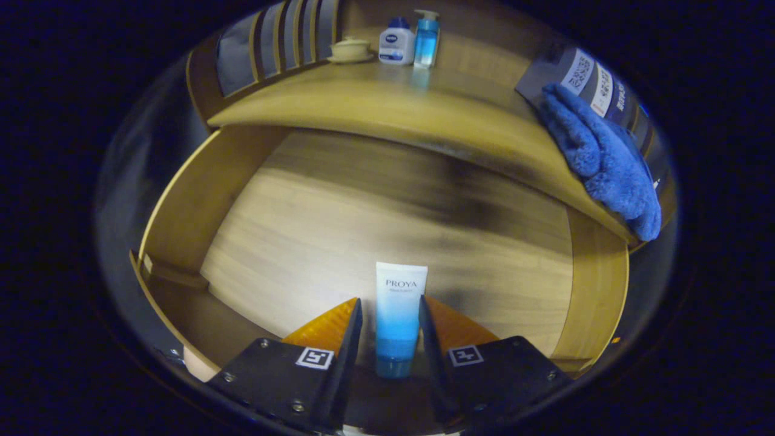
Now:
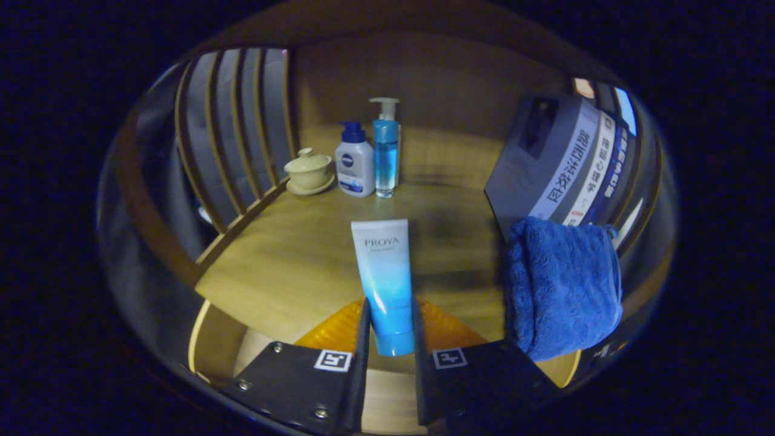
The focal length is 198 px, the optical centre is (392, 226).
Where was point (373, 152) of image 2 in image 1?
[416, 37]
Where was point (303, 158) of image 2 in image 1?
[348, 40]
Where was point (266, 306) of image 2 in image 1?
[289, 105]
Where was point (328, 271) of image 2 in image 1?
[367, 86]
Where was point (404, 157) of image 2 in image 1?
[440, 51]
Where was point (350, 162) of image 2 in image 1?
[393, 39]
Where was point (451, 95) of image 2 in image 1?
[485, 22]
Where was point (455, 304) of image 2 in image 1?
[498, 119]
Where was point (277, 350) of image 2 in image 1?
on the gripper
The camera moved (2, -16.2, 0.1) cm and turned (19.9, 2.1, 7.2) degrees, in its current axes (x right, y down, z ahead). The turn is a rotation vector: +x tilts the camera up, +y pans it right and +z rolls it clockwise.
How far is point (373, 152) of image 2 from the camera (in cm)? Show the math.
Match in image 1: (416, 37)
Lens distortion: too large to triangulate
Estimated depth ~ 27.6 cm
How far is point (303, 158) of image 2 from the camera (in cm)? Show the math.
Match in image 1: (348, 40)
Lens distortion: too large to triangulate
Estimated depth ~ 29.7 cm
